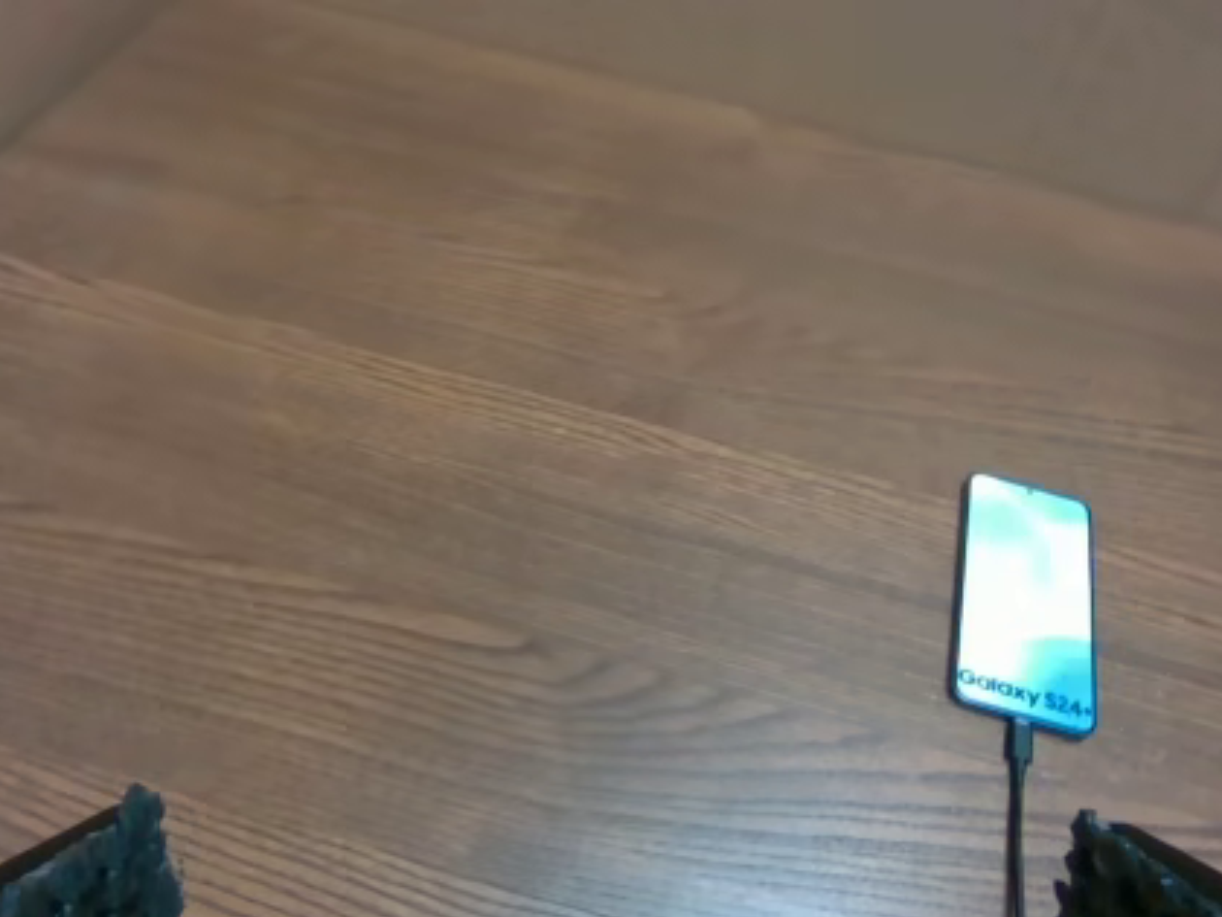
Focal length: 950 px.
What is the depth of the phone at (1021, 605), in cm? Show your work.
Real span: about 7.8 cm
Endpoints: (958, 605), (1092, 605)
Span in pixels = 1092 - 958 = 134 px
Distance = focal length * real span / span in pixels = 950 * 7.8 / 134 = 55.3 cm
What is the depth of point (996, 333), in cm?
66.4
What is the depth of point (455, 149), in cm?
70.9
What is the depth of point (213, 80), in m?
0.723
